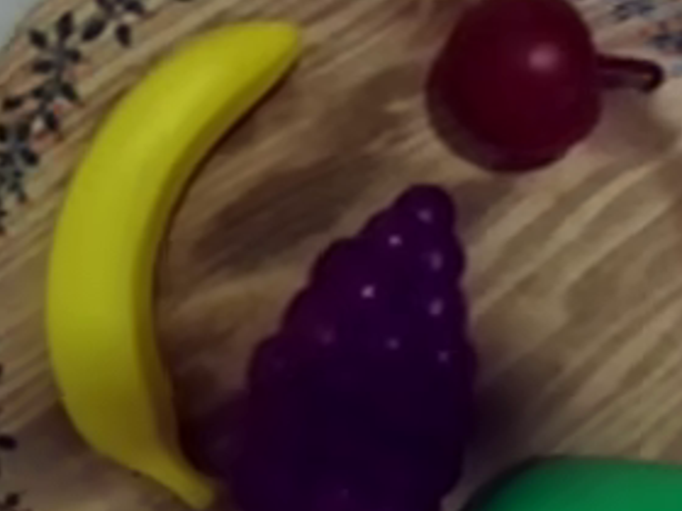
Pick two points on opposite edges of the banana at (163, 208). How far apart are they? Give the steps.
Real size ≈ 13.6 cm
Edges: (115, 462), (196, 36)
Apparent size = √((196 − 115)² + (462 − 36)²) = 434 px
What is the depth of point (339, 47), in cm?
28.9
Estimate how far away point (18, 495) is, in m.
0.329
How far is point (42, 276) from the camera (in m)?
0.317
